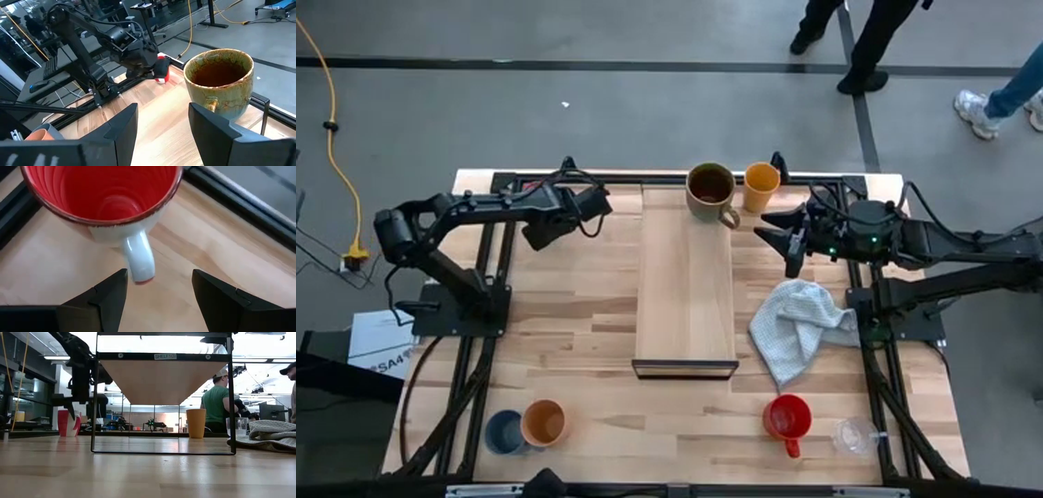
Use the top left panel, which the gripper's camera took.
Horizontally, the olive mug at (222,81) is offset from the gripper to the right.
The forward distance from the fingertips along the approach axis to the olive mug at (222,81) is 168 mm.
